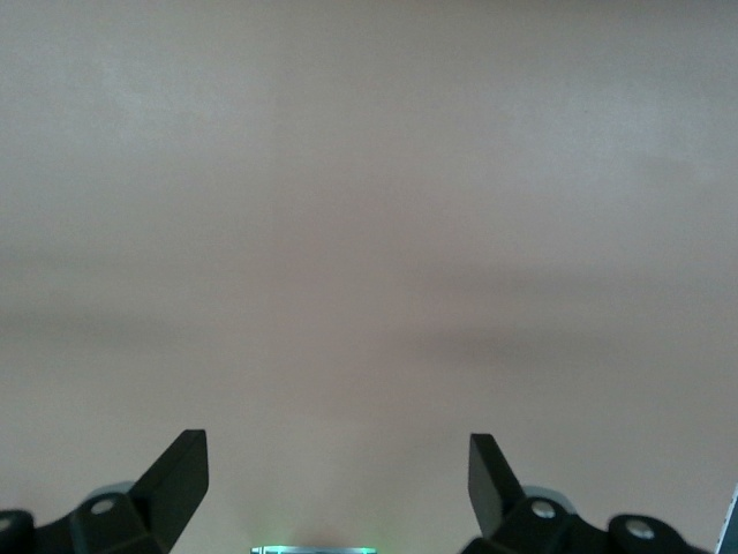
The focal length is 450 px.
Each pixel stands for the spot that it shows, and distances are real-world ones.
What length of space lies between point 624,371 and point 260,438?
0.54 meters

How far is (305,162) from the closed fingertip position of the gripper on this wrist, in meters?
0.45

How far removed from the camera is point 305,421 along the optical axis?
2.097 ft

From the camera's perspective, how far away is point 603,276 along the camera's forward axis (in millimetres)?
614

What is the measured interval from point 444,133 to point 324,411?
16.21 inches

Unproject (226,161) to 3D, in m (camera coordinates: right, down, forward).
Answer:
(-0.180, -0.145, 0.550)

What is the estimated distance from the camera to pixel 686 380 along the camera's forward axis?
658mm

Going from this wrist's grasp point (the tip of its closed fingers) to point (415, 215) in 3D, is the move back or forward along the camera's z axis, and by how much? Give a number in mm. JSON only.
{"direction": "forward", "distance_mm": 414}

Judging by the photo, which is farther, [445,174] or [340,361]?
[340,361]

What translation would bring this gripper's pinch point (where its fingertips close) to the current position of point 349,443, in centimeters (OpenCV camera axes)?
(-2.1, 18.2, 48.8)

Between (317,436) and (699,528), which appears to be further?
(699,528)

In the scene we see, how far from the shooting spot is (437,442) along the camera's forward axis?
66.0cm

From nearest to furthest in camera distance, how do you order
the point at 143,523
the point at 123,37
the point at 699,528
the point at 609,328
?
the point at 143,523, the point at 123,37, the point at 609,328, the point at 699,528

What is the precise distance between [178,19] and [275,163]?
192 millimetres

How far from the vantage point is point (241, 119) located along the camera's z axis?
0.54 meters

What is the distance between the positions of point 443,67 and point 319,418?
49.4cm

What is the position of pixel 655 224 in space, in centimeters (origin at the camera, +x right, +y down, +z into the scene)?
(38.5, -7.4, 60.0)

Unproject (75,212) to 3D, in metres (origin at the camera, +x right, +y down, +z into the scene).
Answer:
(-0.371, -0.082, 0.554)

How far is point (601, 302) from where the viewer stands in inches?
24.51

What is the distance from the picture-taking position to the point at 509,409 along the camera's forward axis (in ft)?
2.14

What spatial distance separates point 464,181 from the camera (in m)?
0.57

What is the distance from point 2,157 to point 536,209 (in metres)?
0.67

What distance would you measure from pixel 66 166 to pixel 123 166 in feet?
0.23

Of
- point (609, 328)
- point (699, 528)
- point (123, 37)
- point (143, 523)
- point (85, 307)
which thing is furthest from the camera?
point (699, 528)

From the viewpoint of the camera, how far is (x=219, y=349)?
606 mm

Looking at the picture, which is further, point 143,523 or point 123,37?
point 123,37

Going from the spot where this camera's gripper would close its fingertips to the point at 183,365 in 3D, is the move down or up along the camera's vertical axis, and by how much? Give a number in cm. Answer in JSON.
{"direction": "down", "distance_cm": 5.9}
